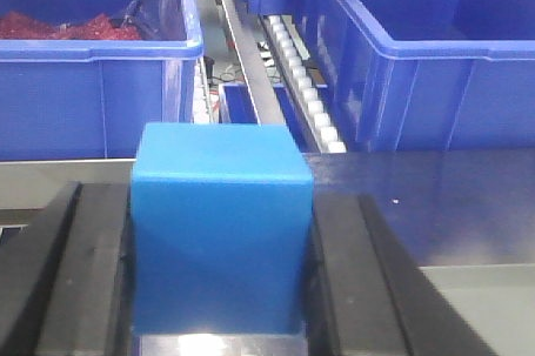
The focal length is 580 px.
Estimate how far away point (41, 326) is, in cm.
8.1
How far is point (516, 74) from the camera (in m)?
0.66
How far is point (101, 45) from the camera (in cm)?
59.4
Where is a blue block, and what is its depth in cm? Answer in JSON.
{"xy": [222, 193], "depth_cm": 10.4}
